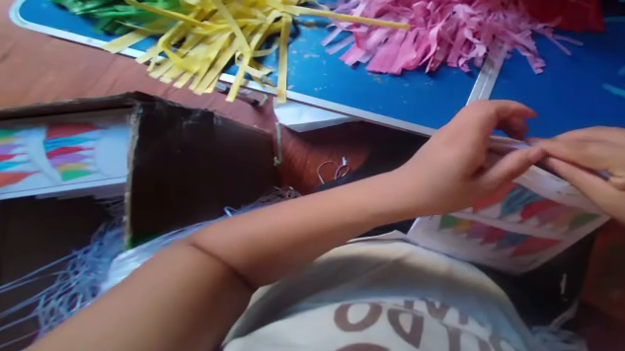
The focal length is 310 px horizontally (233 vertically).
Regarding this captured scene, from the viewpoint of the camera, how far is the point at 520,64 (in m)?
0.300

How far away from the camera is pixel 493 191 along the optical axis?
20.0cm

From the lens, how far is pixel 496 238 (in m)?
0.305

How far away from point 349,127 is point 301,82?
1.736ft

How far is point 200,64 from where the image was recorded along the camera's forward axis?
39.0 centimetres

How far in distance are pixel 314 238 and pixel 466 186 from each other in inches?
5.40

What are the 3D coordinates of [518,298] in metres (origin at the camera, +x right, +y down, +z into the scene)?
(0.236, 0.193, 0.369)

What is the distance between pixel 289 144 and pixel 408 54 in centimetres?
63.3

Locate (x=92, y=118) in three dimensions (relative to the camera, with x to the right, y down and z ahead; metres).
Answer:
(-0.309, -0.120, 0.564)

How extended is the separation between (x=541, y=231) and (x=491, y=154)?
12.5cm

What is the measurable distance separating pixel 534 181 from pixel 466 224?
119 mm

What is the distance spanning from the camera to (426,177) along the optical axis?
0.211 metres

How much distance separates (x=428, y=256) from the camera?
380mm

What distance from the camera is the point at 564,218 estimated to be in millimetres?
232

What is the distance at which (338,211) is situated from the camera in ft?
0.859

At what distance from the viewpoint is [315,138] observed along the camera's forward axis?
3.001ft

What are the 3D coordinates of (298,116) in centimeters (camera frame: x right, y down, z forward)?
(-4.2, -20.3, 86.1)

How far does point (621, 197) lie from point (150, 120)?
571 mm
